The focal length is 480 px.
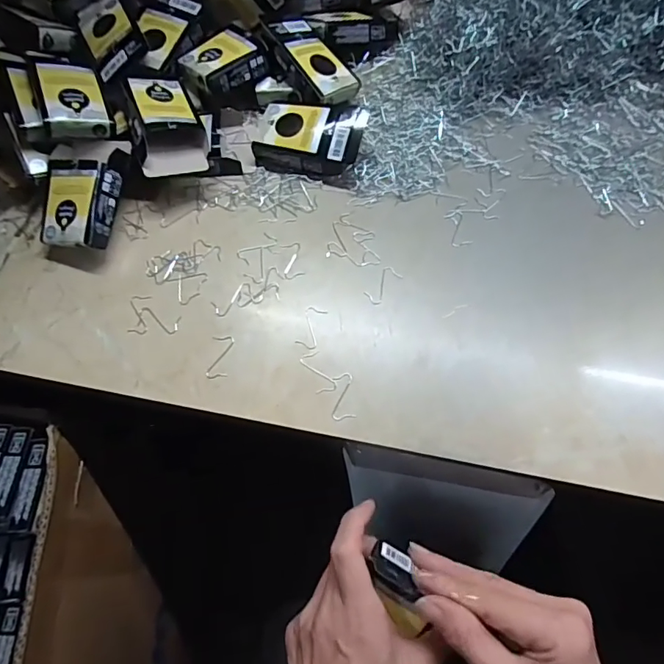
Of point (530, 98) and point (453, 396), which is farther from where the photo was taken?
point (530, 98)

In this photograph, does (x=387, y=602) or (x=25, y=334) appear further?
(x=25, y=334)

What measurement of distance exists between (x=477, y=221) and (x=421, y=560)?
0.897 feet

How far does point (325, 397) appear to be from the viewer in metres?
0.358

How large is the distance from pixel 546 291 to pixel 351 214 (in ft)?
0.575

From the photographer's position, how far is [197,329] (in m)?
0.387

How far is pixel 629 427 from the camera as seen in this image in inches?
13.40

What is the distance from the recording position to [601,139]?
0.450m

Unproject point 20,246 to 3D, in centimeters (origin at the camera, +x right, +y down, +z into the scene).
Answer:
(-27.6, -7.6, 42.8)

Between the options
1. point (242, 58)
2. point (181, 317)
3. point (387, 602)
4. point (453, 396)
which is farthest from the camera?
point (242, 58)

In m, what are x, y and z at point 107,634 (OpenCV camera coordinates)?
(-0.210, 0.283, 0.451)

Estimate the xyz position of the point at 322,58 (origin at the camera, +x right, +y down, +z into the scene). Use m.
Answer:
(-0.009, -0.257, 0.453)

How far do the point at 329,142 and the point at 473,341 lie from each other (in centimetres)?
21.2

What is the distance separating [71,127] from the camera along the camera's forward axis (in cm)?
40.1

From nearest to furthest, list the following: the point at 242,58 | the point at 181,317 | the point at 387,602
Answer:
1. the point at 387,602
2. the point at 181,317
3. the point at 242,58

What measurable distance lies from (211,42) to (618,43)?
37.8 centimetres

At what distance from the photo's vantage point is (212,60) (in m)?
0.442

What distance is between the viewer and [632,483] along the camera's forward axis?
1.064ft

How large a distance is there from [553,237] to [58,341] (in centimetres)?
41.6

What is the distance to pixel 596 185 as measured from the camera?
1.400 ft

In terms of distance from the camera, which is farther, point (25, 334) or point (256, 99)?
point (256, 99)

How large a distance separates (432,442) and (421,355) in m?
0.067

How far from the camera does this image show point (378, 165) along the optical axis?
1.451ft
